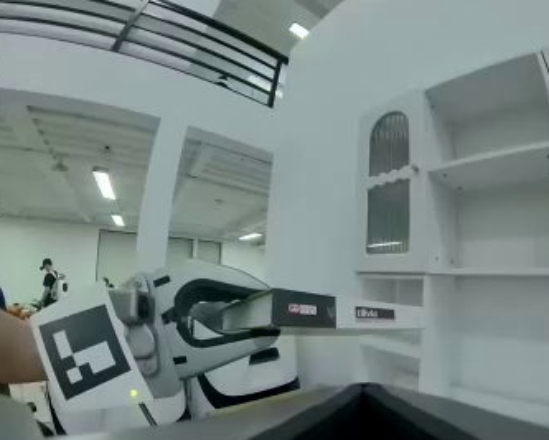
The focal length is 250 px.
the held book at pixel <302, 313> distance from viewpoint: 19.9 cm.
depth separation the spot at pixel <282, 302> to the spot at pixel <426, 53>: 85.5 cm.
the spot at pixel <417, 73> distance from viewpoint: 107.7 cm.
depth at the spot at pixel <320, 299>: 21.2 cm.
